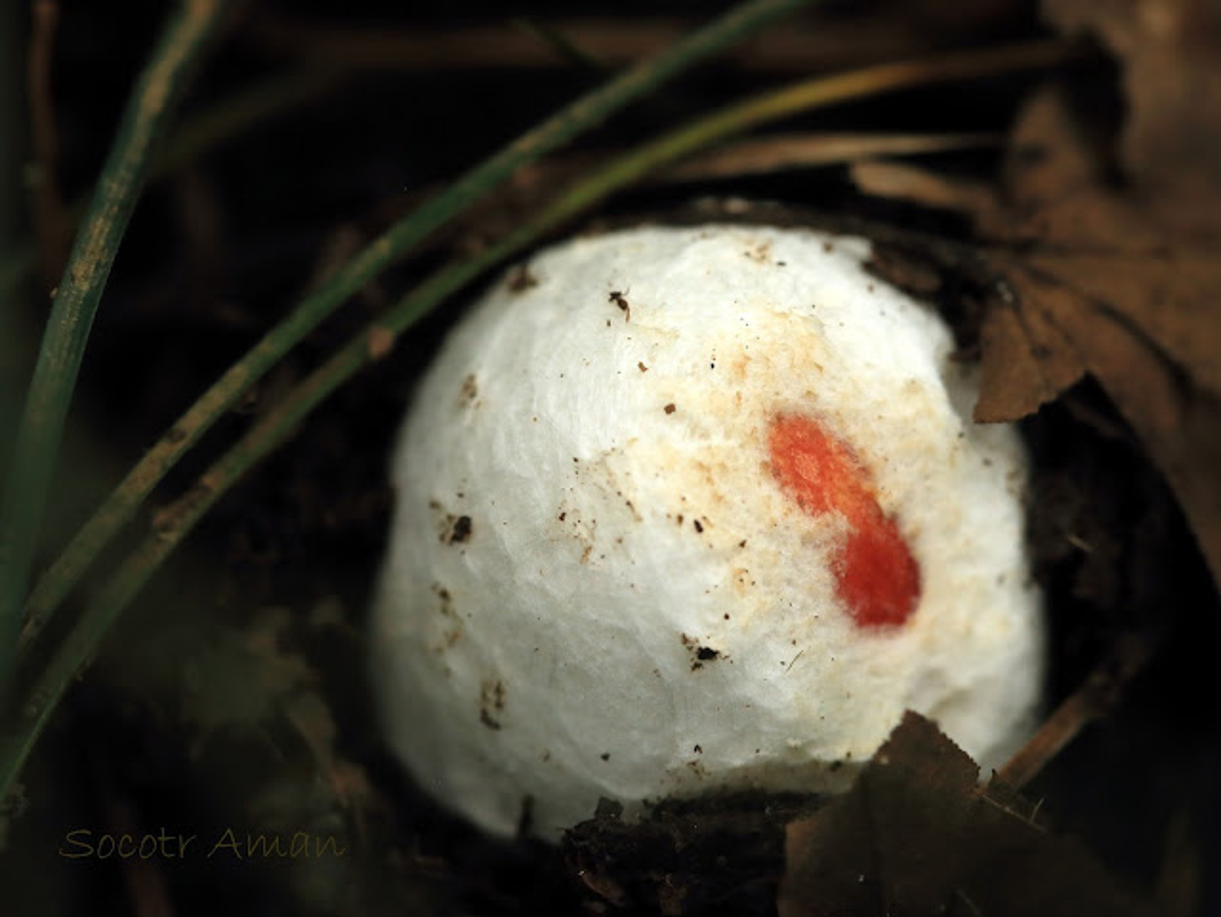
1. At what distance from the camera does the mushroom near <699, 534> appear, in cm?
About 7.0 cm
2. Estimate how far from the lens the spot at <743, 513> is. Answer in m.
About 0.071 m
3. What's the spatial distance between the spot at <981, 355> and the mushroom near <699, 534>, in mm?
About 17 mm
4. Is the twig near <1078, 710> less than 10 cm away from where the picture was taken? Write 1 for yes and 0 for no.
1
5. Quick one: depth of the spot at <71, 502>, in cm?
About 8.1 cm
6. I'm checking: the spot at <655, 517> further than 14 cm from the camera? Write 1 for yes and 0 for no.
0
